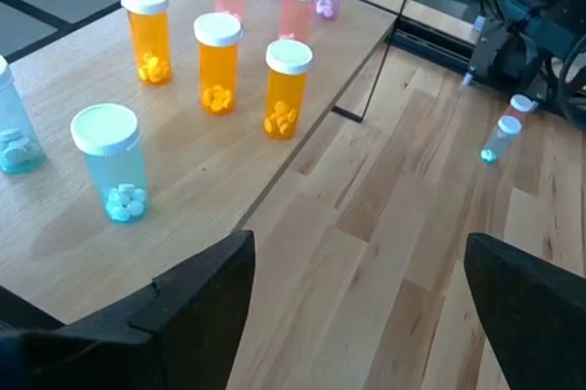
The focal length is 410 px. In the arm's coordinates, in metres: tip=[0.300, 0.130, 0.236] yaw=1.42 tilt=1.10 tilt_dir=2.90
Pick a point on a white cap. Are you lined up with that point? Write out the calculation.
White cap: pixel (106, 134)
Going straight down, the gripper lands: below the picture
Offset right in the picture ≈ -0.101 m
Offset up in the picture ≈ 0.074 m
Picture right, in the arm's axes = (cos(yaw), sin(yaw)) = (cos(1.42), sin(1.42)) = (0.150, 0.989)
Picture up, in the arm's axes = (-sin(yaw), cos(yaw)) = (-0.989, 0.150)
Move = offset right × picture right + offset up × picture up = -0.101 × (0.150, 0.989) + 0.074 × (-0.989, 0.150) = (-0.088, -0.089) m
Target = tip + move = (0.300, 0.130) + (-0.088, -0.089) = (0.212, 0.041) m
Distance to move = √((-0.088)² + (-0.089)²) = 0.125 m
Lined up (within 0.02 m)? 0.125 ≥ 0.02, so no
